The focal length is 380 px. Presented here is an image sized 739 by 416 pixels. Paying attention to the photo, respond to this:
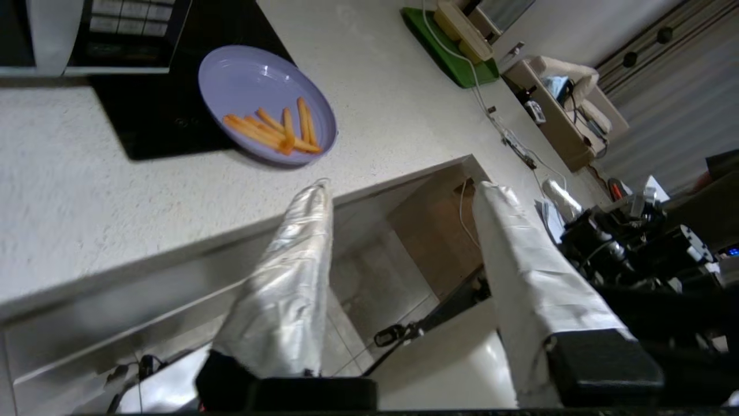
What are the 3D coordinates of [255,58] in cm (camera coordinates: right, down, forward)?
(-16.6, -22.2, 53.7)

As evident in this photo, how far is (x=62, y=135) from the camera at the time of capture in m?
0.335

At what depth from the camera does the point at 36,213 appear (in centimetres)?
29.4

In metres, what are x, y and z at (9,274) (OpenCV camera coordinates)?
(-0.260, 0.045, 0.267)

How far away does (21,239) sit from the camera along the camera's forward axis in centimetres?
28.1

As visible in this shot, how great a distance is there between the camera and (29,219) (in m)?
0.290

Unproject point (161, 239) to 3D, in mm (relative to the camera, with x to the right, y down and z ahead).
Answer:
(-195, 25, 347)

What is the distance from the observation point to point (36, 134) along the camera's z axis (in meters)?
0.321

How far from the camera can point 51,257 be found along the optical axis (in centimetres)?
28.7

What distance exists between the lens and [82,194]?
0.323m

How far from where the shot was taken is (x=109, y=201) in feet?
1.097

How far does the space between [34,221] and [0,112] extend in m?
0.105

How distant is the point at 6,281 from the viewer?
26.4cm
